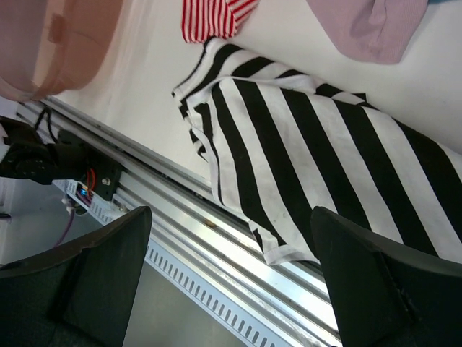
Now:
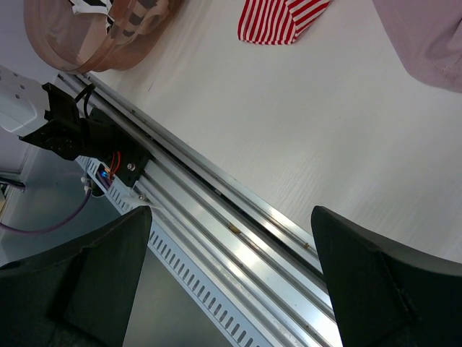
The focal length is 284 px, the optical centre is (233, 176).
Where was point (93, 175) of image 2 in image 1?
[73, 195]
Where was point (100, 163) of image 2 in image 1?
[77, 183]
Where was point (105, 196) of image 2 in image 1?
[88, 213]
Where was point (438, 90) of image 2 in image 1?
[368, 64]
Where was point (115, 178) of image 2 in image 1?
[93, 194]
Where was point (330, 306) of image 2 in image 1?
[305, 279]
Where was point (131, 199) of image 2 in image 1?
[113, 212]
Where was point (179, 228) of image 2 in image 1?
[161, 232]
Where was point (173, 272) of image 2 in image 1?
[164, 273]
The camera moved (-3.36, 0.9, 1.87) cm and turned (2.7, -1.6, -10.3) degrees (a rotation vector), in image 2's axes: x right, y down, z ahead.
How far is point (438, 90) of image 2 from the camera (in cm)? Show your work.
Same point in image 1: (368, 64)
Lens distortion: small
Corrected for the turn = (368, 64) rotated by (-2.7, 1.6, 10.3) degrees = (392, 104)
Disparity in x = 392 − 438 = -46 px
Pixels from centre = 392 − 233 = 159 px
Depth = (focal length × move right − pixels from centre × move ahead) ÷ disparity = (284 × (-3.36) − 159 × 1.87) ÷ (-46) = (-954.24 − 297.33) ÷ (-46) = -1251.57 ÷ (-46) = 27.2 cm
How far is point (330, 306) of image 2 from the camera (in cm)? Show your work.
Same point in image 1: (305, 279)
Lens distortion: small
Corrected for the turn = (305, 279) rotated by (-2.7, 1.6, 10.3) degrees = (294, 307)
Disparity in x = 294 − 330 = -36 px
Pixels from centre = 294 − 233 = 61 px
Depth = (focal length × move right − pixels from centre × move ahead) ÷ disparity = (284 × (-3.36) − 61 × 1.87) ÷ (-36) = (-954.24 − 114.07) ÷ (-36) = -1068.31 ÷ (-36) = 29.7 cm
